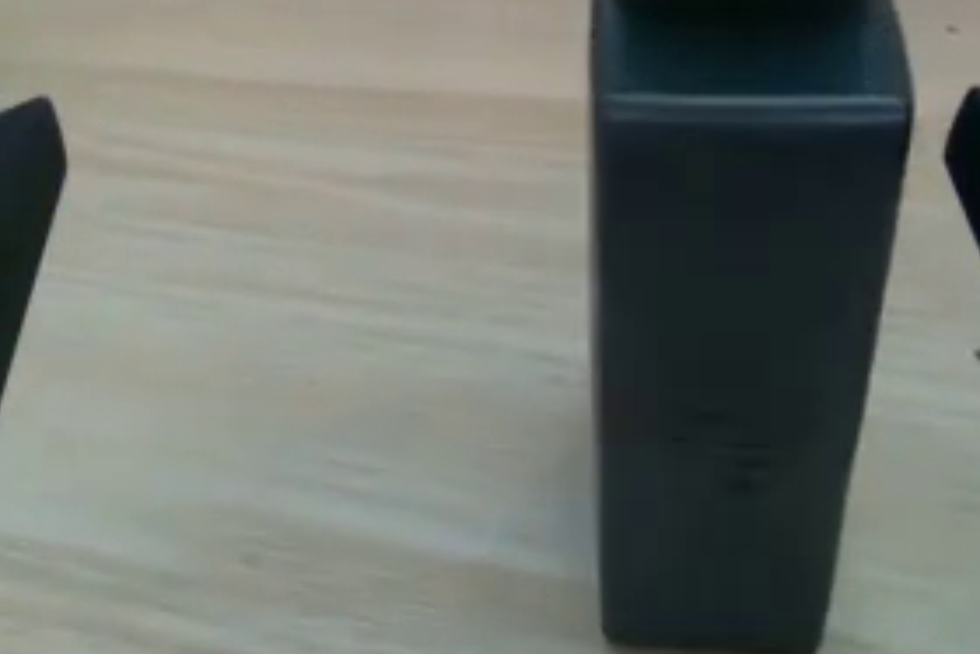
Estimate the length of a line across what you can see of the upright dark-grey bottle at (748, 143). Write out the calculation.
Actual size ≈ 3.1 cm
Edges: (593, 143), (908, 143)
Apparent size = 908 - 593 = 315 px
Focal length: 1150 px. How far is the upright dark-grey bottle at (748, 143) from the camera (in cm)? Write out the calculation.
Distance from the camera = focal length * actual size / apparent size = 1150 * 3.1 / 315 = 11.3 cm
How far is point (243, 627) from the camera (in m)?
0.192
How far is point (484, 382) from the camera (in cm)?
22.9
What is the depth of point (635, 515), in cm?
15.8
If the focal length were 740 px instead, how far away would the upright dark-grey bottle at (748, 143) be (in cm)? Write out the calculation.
Distance from the camera = focal length * actual size / apparent size = 740 * 3.1 / 315 = 7.3 cm
